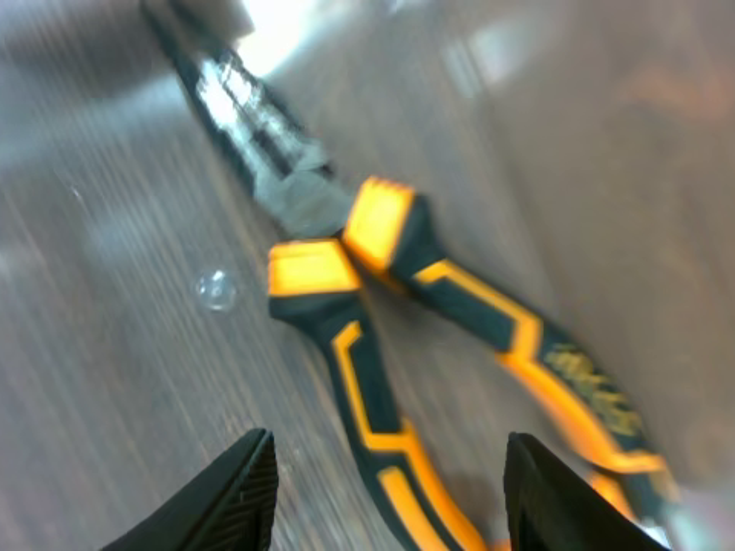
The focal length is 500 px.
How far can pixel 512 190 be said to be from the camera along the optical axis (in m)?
0.131

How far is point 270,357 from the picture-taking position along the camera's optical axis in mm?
128

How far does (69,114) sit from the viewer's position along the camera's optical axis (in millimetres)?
124

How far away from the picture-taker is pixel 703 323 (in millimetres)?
136

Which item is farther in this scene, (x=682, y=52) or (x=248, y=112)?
(x=682, y=52)

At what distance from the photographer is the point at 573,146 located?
133mm

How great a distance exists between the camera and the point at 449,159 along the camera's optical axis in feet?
0.427

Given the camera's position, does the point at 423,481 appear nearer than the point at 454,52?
Yes

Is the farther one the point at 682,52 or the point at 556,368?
the point at 682,52

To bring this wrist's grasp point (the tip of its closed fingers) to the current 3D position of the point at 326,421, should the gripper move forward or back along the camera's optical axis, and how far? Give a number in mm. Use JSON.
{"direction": "forward", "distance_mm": 34}

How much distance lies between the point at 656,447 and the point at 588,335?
3.8 centimetres

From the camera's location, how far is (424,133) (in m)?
0.130

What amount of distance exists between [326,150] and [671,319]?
4.17 inches

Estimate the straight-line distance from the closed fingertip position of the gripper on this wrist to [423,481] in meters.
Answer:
0.014

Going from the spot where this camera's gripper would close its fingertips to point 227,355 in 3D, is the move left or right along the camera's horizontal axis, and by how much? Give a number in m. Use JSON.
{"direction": "left", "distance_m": 0.040}

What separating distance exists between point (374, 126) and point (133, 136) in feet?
0.196

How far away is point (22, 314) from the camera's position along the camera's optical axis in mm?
124

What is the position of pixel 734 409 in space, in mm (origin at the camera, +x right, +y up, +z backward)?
(106, -39, -137)

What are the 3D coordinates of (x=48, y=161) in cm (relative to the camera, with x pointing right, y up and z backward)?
(-7.7, 2.8, -12.4)

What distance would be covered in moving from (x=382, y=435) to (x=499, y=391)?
0.043 metres

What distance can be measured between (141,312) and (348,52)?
8.4cm

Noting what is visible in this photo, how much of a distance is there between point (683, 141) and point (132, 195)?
14.8 cm

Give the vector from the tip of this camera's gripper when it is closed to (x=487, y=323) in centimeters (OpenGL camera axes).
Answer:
(2.3, 2.4, -1.6)

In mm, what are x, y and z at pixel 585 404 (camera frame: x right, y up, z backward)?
(50, -30, -111)

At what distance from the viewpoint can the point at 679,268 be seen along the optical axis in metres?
0.135
